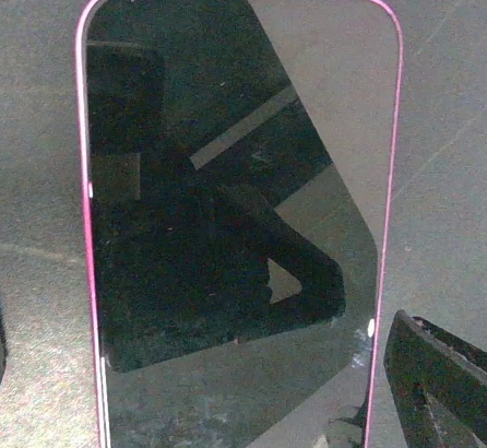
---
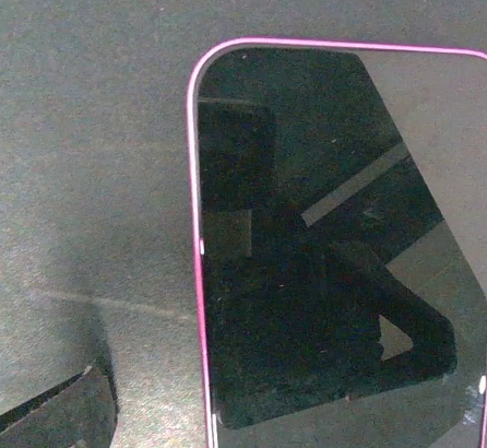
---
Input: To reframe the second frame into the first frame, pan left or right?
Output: right
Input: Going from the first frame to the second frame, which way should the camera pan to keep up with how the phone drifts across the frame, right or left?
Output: right
